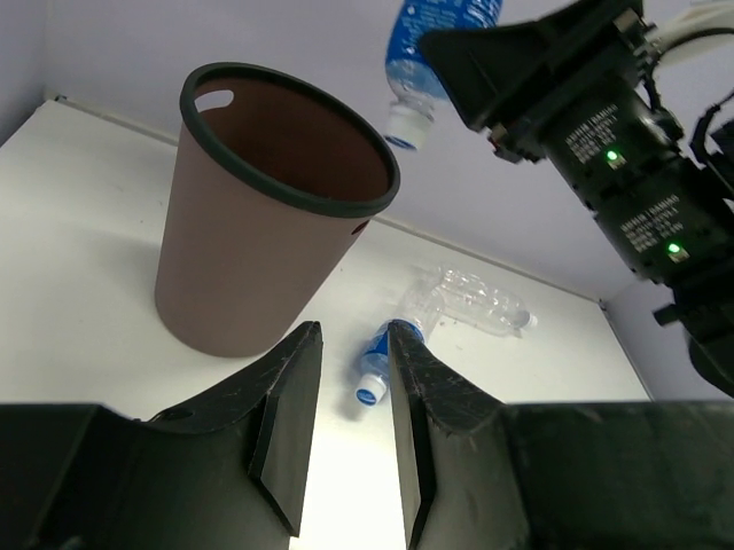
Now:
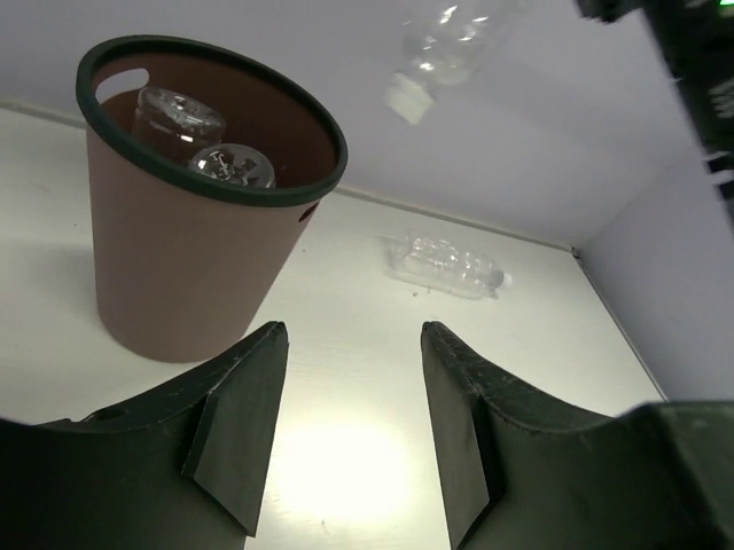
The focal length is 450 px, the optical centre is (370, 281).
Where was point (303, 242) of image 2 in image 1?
[342, 262]
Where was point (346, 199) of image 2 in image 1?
[386, 228]
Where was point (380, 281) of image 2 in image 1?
[410, 307]
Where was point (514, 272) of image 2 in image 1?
[540, 314]
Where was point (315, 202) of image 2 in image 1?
[367, 218]
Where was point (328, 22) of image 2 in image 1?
hidden
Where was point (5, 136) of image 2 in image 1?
[93, 140]
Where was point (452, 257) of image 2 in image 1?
[481, 291]
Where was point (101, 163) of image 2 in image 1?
[190, 163]
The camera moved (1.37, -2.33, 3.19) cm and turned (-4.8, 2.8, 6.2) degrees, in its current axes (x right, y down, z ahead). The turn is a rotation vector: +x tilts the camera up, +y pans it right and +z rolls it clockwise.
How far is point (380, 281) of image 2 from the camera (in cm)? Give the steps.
Same point in image 1: (410, 307)
Lens distortion: small
Corrected for the turn = (410, 307) rotated by (4.8, -2.8, -6.2) degrees = (388, 266)
Shift in y = 266 - 281 = -15 px
Pixels from centre = 266 - 281 = -15 px
Depth = (focal length · move down - pixels from centre · move ahead) / shift = (450 · (-2.33) - (-15) · 3.19) / (-15) = (-1048.5 - (-47.85)) / (-15) = -1000.65 / (-15) = 66.7 cm
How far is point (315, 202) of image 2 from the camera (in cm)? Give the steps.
Same point in image 1: (367, 218)
Lens distortion: small
Corrected for the turn = (367, 218) rotated by (4.8, -2.8, -6.2) degrees = (336, 181)
Shift in x = 336 - 315 = 21 px
Pixels from centre = 336 - 370 = -34 px
Depth = (focal length · move right - pixels from centre · move ahead) / shift = (450 · 1.37 - (-34) · 3.19) / 21 = (616.5 - (-108.46)) / 21 = 724.96 / 21 = 34.5 cm
